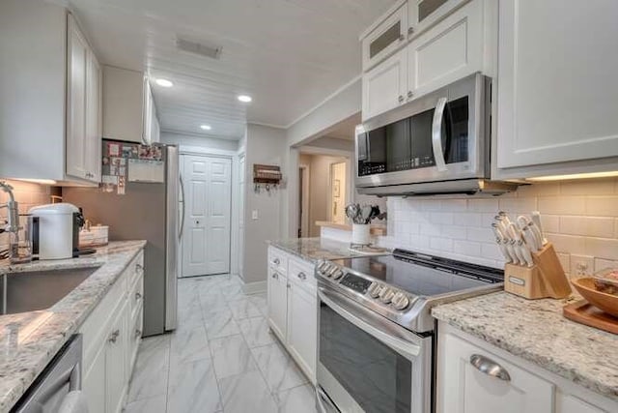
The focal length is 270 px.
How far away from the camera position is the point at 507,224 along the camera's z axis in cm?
112

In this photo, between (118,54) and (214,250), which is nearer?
(118,54)

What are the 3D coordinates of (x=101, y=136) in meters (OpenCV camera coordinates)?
(-1.81, -0.61, 2.38)

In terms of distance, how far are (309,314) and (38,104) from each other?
206cm

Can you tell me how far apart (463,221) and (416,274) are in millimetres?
434

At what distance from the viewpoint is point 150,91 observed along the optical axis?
9.47ft

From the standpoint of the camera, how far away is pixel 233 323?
288 centimetres

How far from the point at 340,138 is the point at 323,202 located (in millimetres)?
1691

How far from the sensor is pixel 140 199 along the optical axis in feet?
8.34

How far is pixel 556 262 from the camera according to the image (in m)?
1.06

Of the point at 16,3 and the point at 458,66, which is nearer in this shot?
the point at 458,66

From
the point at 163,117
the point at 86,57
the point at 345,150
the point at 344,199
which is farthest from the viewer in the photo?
the point at 344,199

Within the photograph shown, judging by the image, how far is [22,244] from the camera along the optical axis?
162 cm

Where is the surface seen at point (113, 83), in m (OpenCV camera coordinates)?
(-1.75, -1.09, 2.44)

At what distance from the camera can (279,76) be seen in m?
2.59

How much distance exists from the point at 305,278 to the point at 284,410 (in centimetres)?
80

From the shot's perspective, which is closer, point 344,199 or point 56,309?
point 56,309

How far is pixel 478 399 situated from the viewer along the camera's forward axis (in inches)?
32.8

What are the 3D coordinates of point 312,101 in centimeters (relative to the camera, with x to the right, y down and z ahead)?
(4, -122, 315)

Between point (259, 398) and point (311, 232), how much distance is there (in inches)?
165

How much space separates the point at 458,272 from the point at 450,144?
0.68 metres

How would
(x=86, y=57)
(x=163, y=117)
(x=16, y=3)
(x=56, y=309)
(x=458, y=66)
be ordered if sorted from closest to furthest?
(x=56, y=309) → (x=458, y=66) → (x=16, y=3) → (x=86, y=57) → (x=163, y=117)

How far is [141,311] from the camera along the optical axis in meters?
2.36
